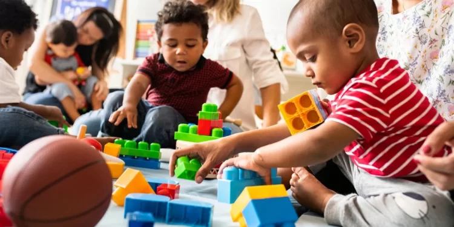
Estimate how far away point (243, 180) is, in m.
0.987
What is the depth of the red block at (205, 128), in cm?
138.1
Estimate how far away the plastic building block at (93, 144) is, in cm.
123.1
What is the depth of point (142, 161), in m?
1.449
